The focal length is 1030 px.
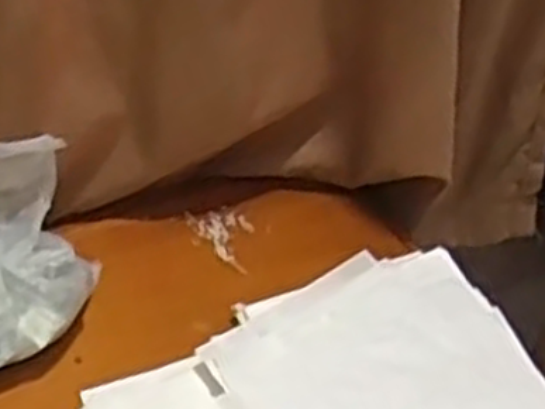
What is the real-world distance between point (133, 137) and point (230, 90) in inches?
4.07

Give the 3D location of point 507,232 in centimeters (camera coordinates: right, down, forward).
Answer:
(27.3, 3.1, 125.7)

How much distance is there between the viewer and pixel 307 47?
987mm

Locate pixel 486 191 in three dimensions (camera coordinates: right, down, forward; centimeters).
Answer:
(24.0, -1.6, 120.6)

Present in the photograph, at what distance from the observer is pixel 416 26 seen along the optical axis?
900 millimetres

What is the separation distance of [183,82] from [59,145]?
125 mm

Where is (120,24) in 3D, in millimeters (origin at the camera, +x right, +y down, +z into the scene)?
(-129, -153, 865)

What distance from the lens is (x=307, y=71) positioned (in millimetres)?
1005

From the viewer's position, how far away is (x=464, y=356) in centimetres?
95.2

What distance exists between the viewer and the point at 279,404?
883 mm

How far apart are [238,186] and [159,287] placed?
0.159m

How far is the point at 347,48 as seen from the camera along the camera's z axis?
3.207ft

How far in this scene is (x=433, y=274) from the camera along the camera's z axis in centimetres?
102.1

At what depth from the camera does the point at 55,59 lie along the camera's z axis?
87.5cm

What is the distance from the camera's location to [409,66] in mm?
939

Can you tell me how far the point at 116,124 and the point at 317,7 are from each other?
0.218 meters

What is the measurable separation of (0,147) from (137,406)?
251 millimetres
